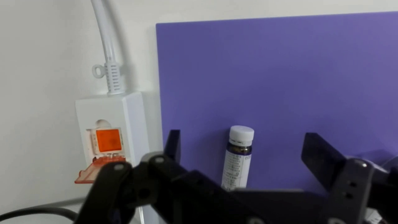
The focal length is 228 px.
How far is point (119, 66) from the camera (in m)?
0.224
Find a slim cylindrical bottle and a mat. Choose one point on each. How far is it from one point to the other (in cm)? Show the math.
Slim cylindrical bottle: at (238, 160), depth ≈ 20.7 cm
Mat: at (273, 62), depth ≈ 20.8 cm
Offset in the image plane ≈ 9.5 cm
Depth offset = 20.8 - 20.7 = 0.1 cm
Distance = sqrt(offset in the image plane^2 + depth offset^2) = sqrt(9.5^2 + 0.1^2) = 9.5 cm
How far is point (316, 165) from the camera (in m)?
0.143
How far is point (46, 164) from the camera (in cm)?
25.8
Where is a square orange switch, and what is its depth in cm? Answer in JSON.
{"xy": [109, 141], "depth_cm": 20.5}
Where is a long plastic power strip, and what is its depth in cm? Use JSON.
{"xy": [134, 130], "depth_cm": 20.7}
